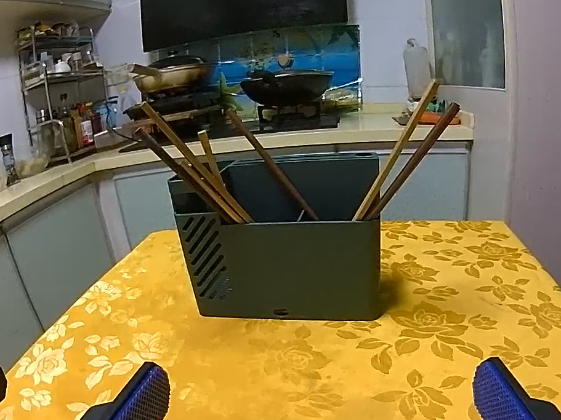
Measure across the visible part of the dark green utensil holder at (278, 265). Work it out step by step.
Actual size ≈ 14.9 cm
Opposite edges: (274, 178), (275, 318)
Size in the image = √((275 − 274)² + (318 − 178)²) = 140 px
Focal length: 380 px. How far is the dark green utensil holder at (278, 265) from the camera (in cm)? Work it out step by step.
Distance from the camera = focal length × actual size ÷ size in the image = 380 × 14.9 ÷ 140 = 40.4 cm
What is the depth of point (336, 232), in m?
0.352
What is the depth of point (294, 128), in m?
1.089
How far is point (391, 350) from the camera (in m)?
0.349
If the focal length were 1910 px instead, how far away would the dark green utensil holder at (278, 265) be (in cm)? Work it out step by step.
Distance from the camera = focal length × actual size ÷ size in the image = 1910 × 14.9 ÷ 140 = 203.3 cm
